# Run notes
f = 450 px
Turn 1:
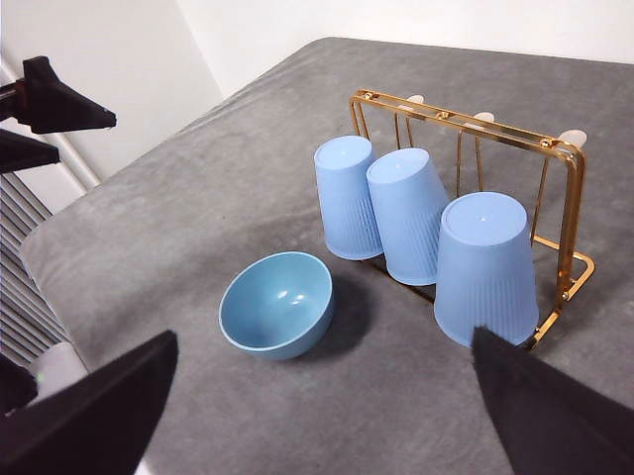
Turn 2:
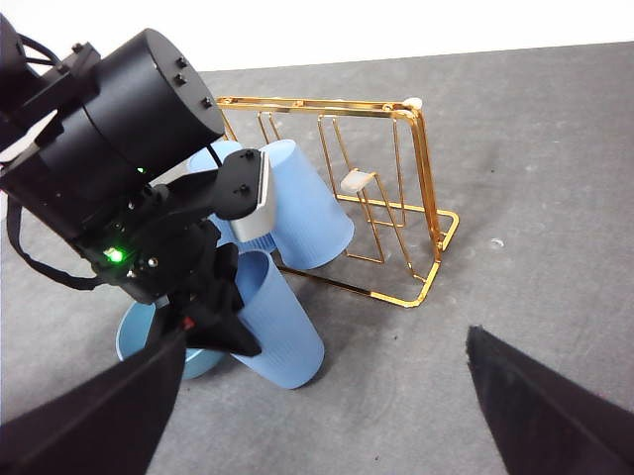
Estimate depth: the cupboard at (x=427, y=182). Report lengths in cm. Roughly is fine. 38
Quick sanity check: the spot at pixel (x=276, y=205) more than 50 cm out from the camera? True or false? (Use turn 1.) True.
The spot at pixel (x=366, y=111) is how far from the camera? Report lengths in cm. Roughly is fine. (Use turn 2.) 35
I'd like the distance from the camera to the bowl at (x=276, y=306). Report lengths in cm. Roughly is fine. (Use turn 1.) 49
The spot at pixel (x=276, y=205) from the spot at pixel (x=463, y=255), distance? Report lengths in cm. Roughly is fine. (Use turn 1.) 38
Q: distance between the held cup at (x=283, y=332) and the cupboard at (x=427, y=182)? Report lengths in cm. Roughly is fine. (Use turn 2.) 17
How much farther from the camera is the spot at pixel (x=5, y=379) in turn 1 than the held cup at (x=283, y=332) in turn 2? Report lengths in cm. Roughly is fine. 17
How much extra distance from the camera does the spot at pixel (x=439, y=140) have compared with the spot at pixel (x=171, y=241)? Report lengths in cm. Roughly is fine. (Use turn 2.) 31
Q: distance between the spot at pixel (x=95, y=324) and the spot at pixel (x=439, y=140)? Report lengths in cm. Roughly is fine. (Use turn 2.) 49
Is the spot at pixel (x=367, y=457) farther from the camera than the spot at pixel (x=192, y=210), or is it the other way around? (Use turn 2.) spot at pixel (x=367, y=457)
